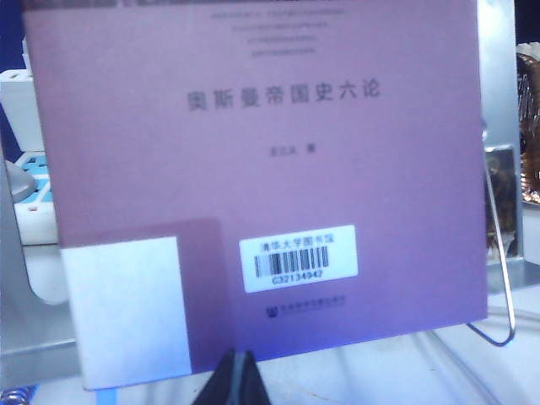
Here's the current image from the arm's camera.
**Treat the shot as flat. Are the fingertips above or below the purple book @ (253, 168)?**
In the shot, the fingertips are below the purple book @ (253, 168).

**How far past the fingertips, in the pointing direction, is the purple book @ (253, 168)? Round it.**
I'd say 5cm.

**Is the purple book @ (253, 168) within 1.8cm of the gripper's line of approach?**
no

